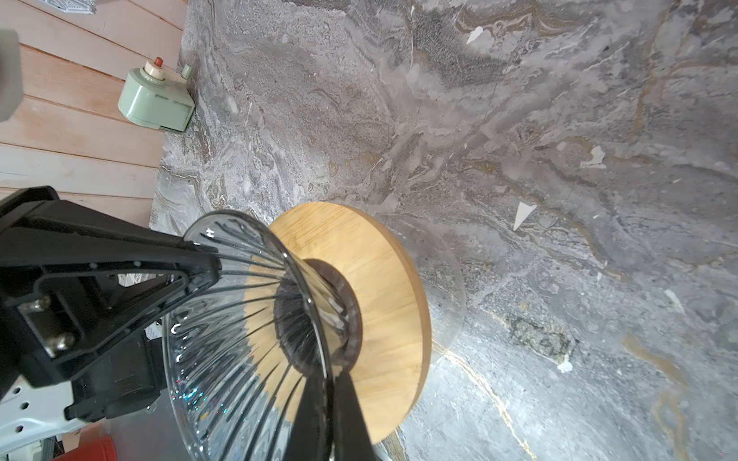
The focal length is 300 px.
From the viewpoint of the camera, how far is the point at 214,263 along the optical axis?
0.134 meters

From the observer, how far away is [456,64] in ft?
0.802

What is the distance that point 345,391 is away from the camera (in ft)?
0.272

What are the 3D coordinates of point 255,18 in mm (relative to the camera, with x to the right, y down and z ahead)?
(-148, -260, 363)

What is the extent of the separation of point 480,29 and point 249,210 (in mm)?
299

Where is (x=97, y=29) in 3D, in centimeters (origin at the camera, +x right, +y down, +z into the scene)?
(-44.3, -30.9, 41.8)

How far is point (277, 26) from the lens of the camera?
0.342 m

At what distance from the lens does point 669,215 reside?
19.2 centimetres

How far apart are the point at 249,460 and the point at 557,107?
0.852 feet

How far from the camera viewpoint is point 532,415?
224 mm

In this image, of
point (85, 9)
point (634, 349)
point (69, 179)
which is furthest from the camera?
point (69, 179)

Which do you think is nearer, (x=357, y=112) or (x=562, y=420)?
(x=562, y=420)

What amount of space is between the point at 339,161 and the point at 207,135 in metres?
0.253

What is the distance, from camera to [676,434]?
0.632 feet

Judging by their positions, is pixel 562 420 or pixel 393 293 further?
pixel 562 420

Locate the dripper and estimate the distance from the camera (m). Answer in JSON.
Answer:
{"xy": [220, 350], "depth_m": 0.150}

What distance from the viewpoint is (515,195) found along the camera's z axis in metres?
0.227

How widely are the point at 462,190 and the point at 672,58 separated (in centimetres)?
12.6
